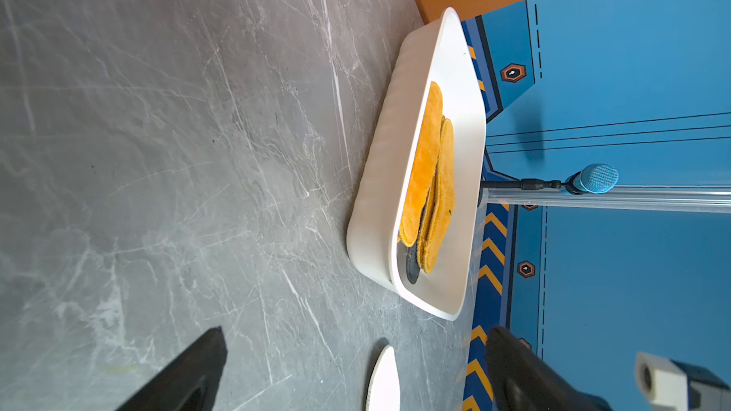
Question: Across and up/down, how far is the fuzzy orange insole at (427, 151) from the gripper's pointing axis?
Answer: right: 3.5 in, down: 1.2 in

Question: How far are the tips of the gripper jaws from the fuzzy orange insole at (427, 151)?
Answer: 11.4 in

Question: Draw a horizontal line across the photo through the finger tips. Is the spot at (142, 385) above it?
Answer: no

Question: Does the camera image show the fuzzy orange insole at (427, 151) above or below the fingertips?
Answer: above

